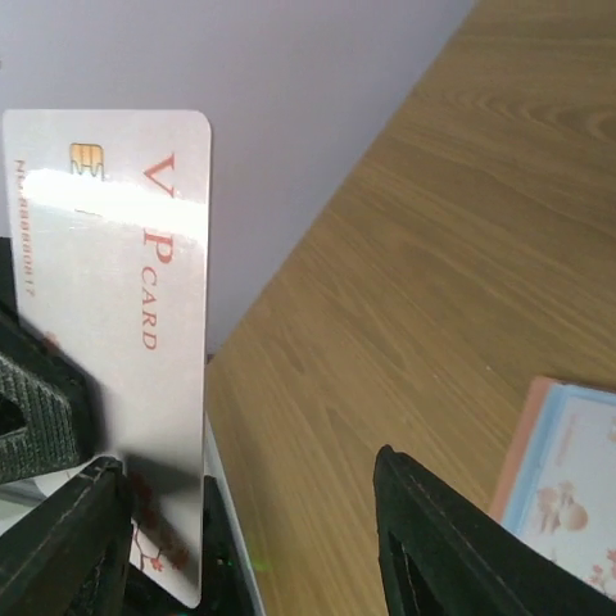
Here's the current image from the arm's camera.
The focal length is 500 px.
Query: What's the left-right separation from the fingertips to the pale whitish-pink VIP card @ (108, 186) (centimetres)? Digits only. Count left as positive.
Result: 2.3
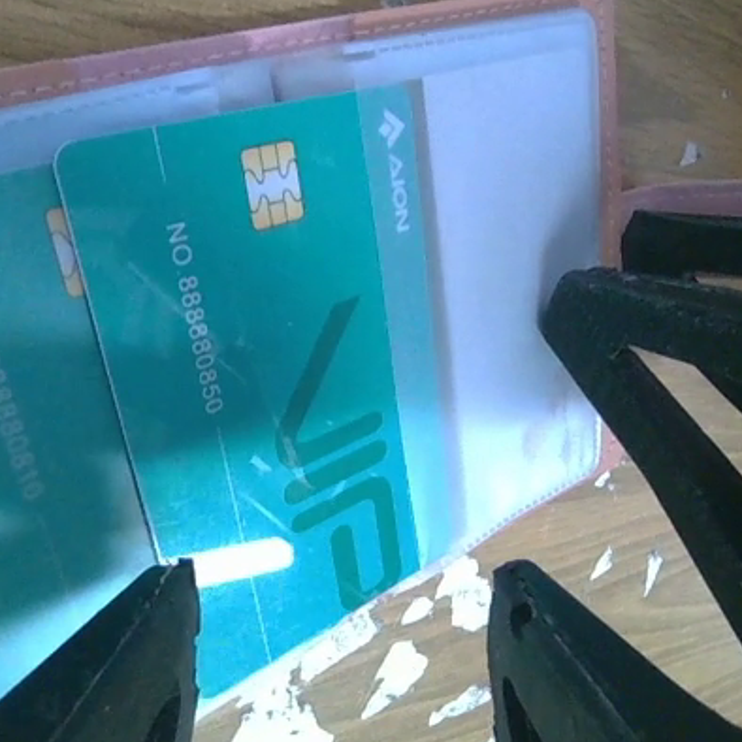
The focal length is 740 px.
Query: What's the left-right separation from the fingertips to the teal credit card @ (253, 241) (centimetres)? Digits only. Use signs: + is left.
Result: 1.2
